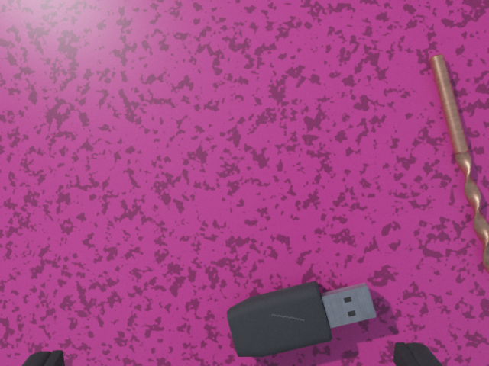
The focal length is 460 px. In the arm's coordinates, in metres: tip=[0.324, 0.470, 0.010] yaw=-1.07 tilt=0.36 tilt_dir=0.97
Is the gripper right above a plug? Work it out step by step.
Plug: pixel (295, 317)
Spot straight below the gripper: (244, 327)
Gap right in the image ≈ 0.013 m
Gap up in the image ≈ 0.003 m
Image right, in the arm's axes = (cos(yaw), sin(yaw)) = (cos(-1.07), sin(-1.07)) = (0.480, -0.877)
Image up, in the arm's axes = (-sin(yaw), cos(yaw)) = (0.877, 0.480)
Move = gap right × image right + gap up × image up = 0.013 × (0.480, -0.877) + 0.003 × (0.877, 0.480) = (0.009, -0.010) m
Goal = tip + move = (0.324, 0.470) + (0.009, -0.010) = (0.333, 0.460) m
Length of the move = √(0.009² + (-0.010)²) = 0.013 m
Lined up (within 0.02 m)? 0.013 < 0.02, so yes
